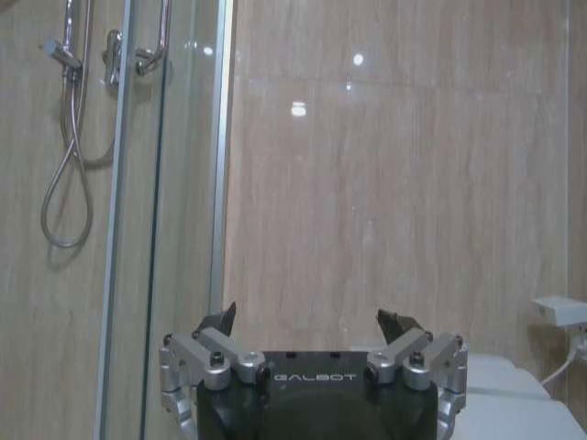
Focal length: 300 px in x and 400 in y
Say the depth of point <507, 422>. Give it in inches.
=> 19.4
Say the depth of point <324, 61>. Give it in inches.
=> 37.5
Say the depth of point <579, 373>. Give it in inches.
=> 31.1
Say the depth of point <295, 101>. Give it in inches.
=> 37.0
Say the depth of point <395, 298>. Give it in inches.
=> 33.9
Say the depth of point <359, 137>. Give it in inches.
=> 36.3
